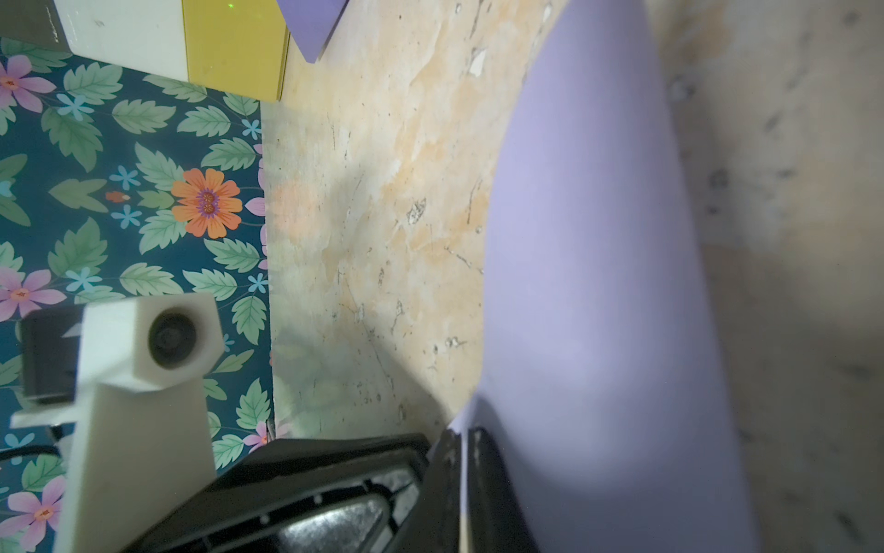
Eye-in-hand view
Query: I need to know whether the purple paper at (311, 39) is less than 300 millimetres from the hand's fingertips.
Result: yes
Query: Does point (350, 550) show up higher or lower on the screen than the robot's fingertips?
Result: lower
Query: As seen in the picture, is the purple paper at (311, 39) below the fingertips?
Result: no
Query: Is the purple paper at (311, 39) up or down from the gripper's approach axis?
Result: up
